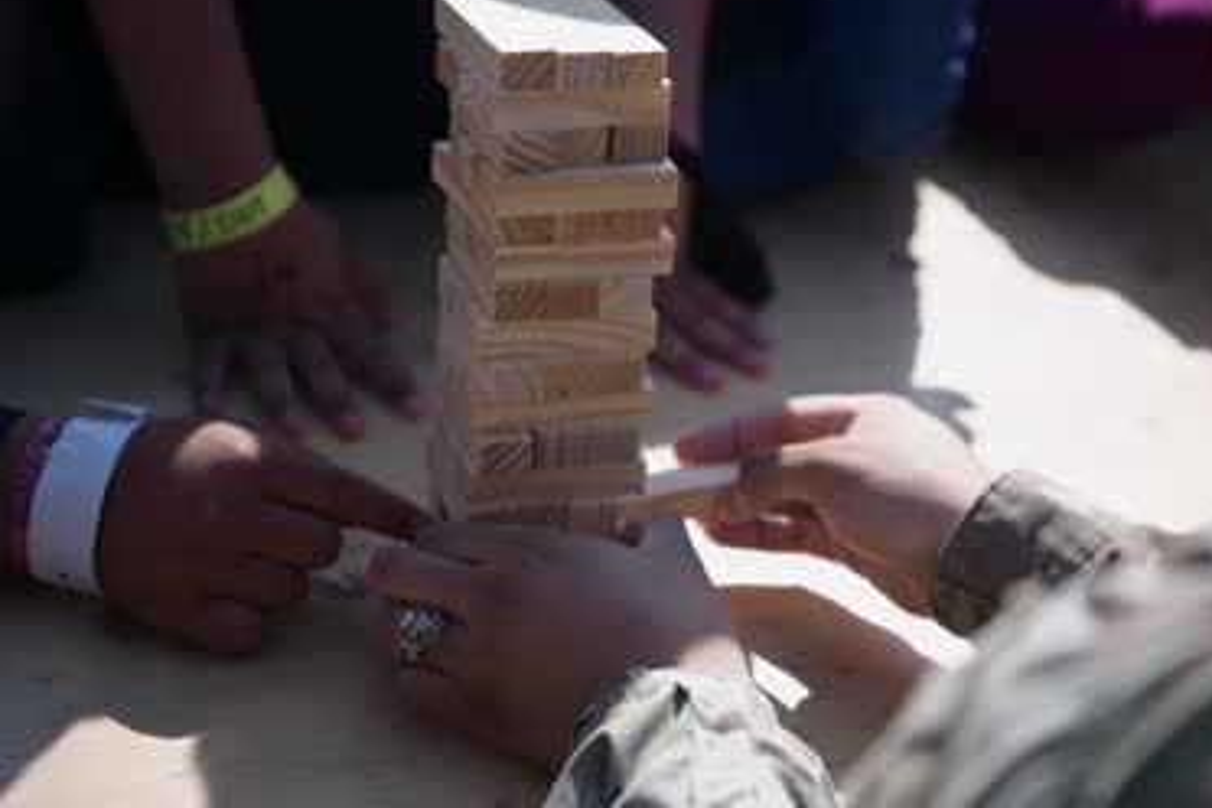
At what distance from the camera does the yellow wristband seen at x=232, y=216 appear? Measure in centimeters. 138.1 cm
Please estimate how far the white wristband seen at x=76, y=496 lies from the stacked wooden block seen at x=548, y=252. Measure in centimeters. 19.6 cm
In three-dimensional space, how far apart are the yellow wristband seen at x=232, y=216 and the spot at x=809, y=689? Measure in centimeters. 34.3 cm
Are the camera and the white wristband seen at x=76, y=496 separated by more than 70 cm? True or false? True
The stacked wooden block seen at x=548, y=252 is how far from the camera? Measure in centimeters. 113.2 cm
